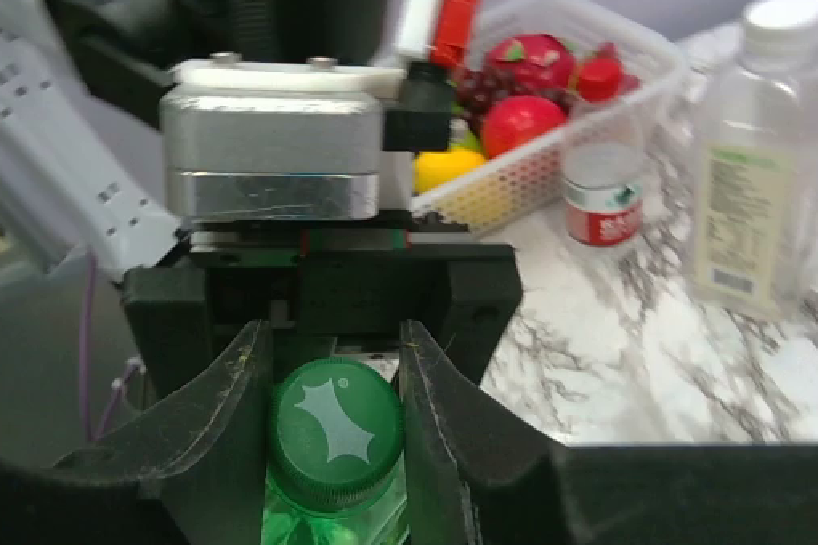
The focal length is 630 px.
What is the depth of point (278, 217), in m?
0.121
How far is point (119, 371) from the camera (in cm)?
64.7
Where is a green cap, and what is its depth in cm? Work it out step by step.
Pixel: (337, 415)
Opposite edges: (336, 358), (336, 508)
Size in pixels = 508 - 358 = 150 px
Physical size ≈ 3.1 cm
Depth = focal length × physical size / size in pixels = 630 × 3.1 / 150 = 13.0 cm
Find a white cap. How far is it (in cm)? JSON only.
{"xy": [783, 24], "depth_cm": 33.9}
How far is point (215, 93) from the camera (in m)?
0.114
